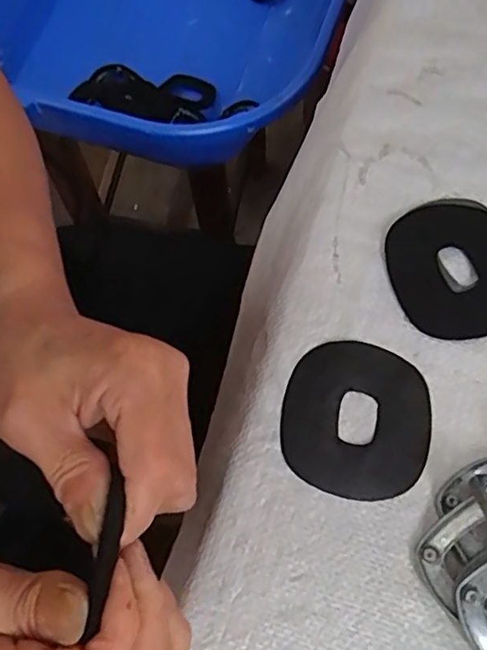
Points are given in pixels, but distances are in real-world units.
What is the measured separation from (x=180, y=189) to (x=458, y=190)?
980 mm

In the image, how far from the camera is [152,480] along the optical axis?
198 mm

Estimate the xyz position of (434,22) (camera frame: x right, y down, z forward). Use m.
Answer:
(0.128, -0.200, 0.410)

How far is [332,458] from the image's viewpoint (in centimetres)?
30.0

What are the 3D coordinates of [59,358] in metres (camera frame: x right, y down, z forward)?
(-0.065, 0.012, 0.212)

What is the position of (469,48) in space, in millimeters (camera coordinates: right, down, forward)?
(150, -182, 406)

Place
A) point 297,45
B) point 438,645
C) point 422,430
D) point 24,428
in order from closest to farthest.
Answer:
point 24,428 → point 438,645 → point 422,430 → point 297,45

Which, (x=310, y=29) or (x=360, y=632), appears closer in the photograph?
(x=360, y=632)

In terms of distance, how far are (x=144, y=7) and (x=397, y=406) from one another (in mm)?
682

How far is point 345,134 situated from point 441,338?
143 mm

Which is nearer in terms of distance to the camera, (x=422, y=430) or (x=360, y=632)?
(x=360, y=632)

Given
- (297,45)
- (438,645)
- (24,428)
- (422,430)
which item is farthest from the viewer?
(297,45)

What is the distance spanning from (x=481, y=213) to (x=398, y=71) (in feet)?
0.366

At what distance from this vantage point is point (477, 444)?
30.9cm

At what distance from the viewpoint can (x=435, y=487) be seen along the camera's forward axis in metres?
0.299

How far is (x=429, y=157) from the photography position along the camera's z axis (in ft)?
1.216

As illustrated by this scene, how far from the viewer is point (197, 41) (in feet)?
2.512

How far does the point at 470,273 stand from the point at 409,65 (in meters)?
0.149

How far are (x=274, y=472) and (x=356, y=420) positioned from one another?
2.05 inches

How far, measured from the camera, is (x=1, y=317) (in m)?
0.241

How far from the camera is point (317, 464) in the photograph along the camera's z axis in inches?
11.77

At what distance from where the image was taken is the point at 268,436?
0.306m

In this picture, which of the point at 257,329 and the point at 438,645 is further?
the point at 257,329
